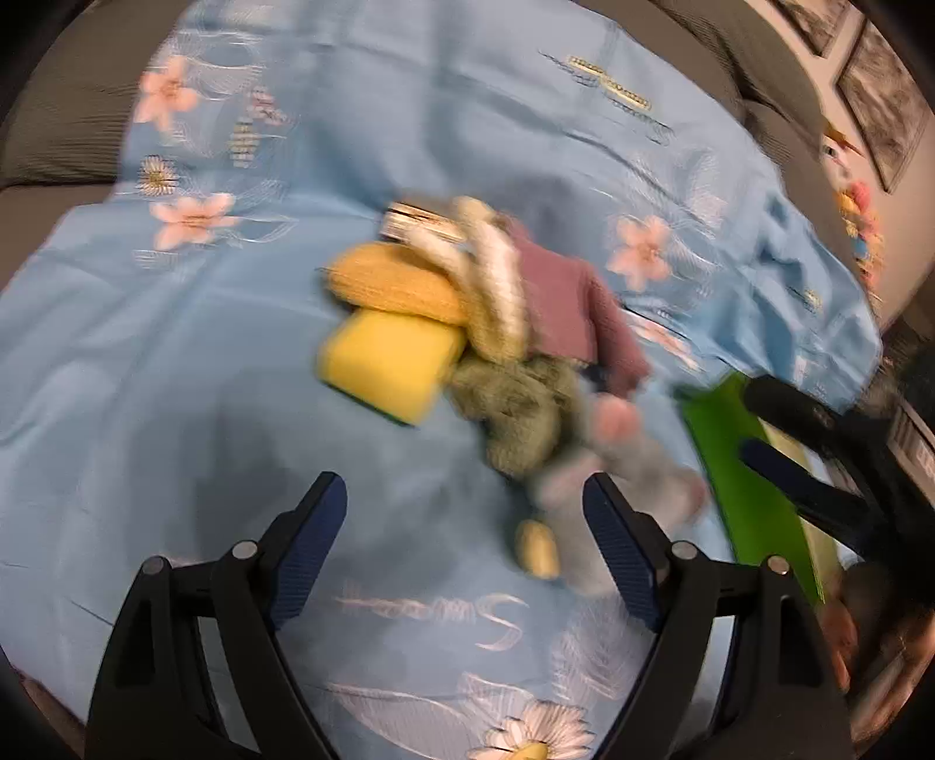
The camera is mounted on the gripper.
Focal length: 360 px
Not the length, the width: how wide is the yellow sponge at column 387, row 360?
I'd say 2.6 in.
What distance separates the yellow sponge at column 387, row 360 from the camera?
7.4 in, roughly.
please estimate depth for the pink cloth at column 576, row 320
About 9.2 in.
